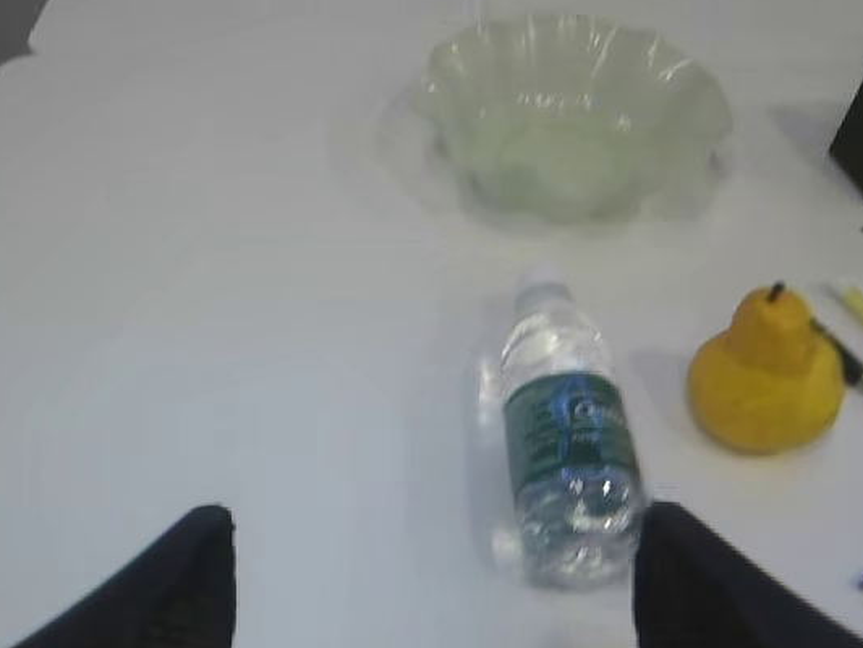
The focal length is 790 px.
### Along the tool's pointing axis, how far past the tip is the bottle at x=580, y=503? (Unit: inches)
Looks like 7.6 inches.

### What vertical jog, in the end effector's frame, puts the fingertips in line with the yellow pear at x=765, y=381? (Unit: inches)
Go 3.2 inches down.

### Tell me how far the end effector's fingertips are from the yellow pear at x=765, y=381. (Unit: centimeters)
I estimate 31.6 centimeters.

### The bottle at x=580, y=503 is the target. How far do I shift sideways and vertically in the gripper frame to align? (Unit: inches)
Move the gripper 2.5 inches to the right and 4.3 inches down.

